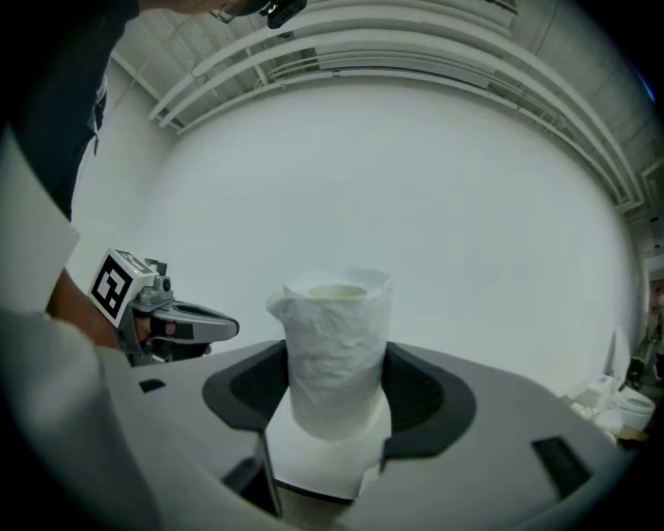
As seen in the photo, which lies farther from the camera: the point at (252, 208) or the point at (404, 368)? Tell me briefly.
The point at (252, 208) is further.

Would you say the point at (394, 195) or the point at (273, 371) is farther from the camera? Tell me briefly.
The point at (394, 195) lies farther out.

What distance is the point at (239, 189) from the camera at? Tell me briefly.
I'd say 667 millimeters.

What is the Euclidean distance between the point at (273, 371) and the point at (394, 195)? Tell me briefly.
About 598 millimeters.

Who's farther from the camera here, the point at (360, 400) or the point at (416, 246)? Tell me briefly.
The farther one is the point at (416, 246).

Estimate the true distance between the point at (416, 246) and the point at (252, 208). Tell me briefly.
My estimate is 671 millimeters.

